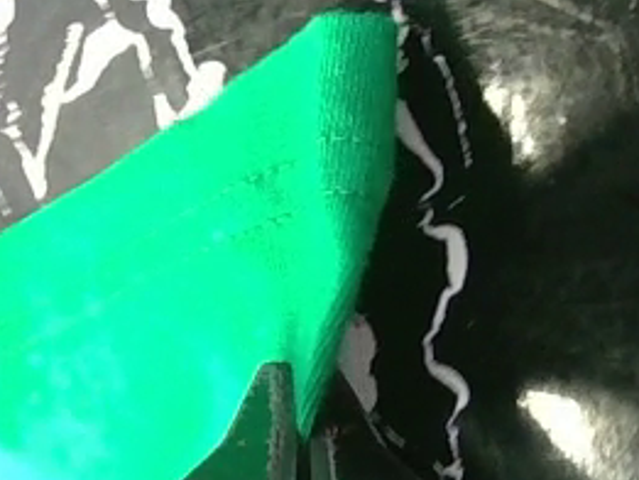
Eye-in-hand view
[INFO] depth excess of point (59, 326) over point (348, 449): 3 inches
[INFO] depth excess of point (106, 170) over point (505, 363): 1 inch
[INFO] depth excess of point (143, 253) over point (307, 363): 1 inch
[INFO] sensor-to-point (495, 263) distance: 5 inches
